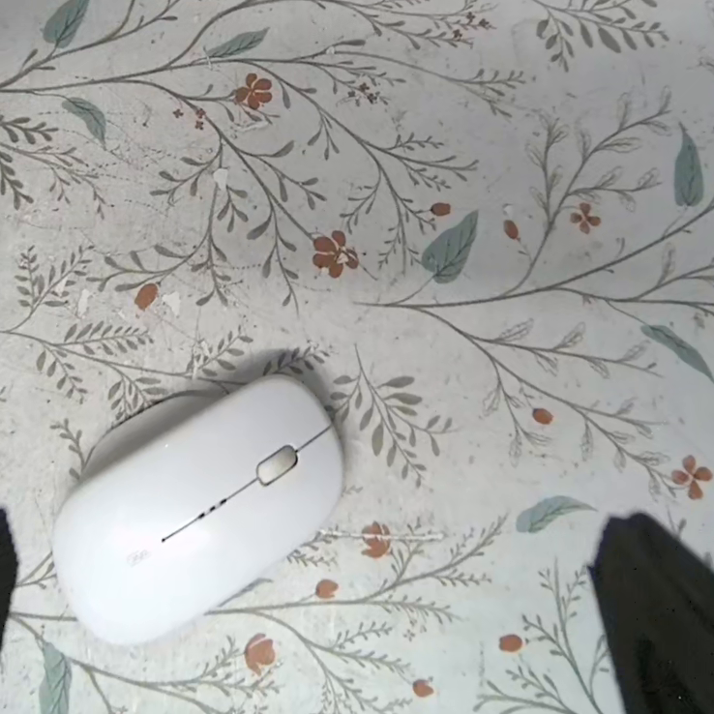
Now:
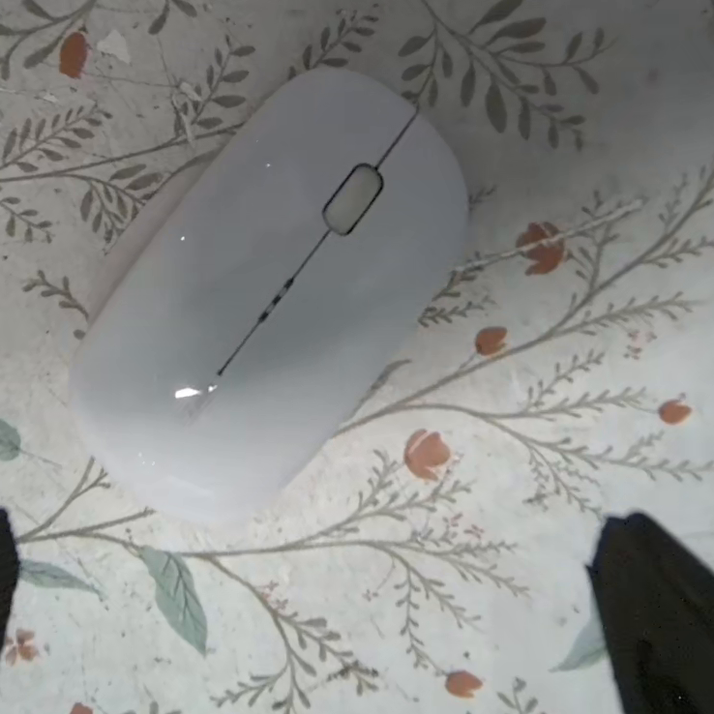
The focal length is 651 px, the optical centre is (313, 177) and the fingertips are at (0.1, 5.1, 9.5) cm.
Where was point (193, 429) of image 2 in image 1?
[126, 570]
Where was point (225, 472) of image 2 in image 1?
[131, 609]
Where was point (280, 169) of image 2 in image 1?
[241, 428]
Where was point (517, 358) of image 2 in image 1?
[338, 608]
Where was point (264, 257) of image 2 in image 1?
[213, 479]
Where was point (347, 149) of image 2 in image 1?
[284, 432]
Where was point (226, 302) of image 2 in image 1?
[180, 497]
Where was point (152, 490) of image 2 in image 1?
[78, 601]
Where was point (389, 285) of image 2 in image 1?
[278, 527]
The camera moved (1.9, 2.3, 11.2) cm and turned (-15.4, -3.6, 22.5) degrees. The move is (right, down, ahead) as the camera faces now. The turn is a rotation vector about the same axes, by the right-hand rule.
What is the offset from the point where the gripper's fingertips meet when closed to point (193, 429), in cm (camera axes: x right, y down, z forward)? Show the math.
Match in image 1: (126, 570)
Lens distortion: small, but non-square pixels can throw off triangulation
Estimated depth: about 14.2 cm
Right of the camera: about -2.6 cm
Down from the camera: about 5.1 cm
Offset = (right, down, depth) - fingertips = (-2.6, 5.1, 14.2) - (0.1, 5.1, 9.5) = (-2.7, 0.0, 4.7) cm
Between the fingers? no
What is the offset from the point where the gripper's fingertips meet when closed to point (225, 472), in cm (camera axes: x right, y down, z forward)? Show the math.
Match in image 1: (131, 609)
Lens distortion: small, but non-square pixels can throw off triangulation
Estimated depth: about 14.4 cm
Right of the camera: about -1.9 cm
Down from the camera: about 6.1 cm
Offset = (right, down, depth) - fingertips = (-1.9, 6.1, 14.4) - (0.1, 5.1, 9.5) = (-2.0, 1.0, 4.9) cm
Between the fingers? no
